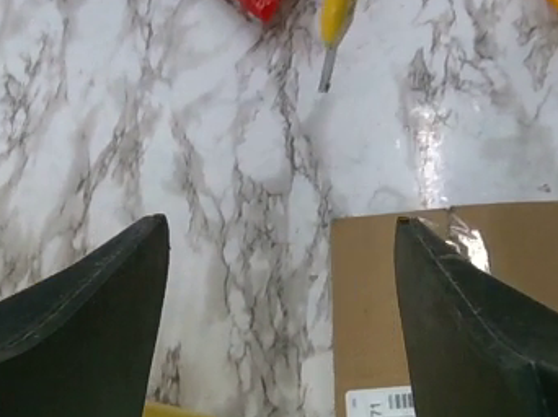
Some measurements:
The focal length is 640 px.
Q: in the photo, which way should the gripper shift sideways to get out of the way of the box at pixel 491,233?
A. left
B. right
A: A. left
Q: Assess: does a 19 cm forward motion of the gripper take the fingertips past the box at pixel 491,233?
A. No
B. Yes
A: B. Yes
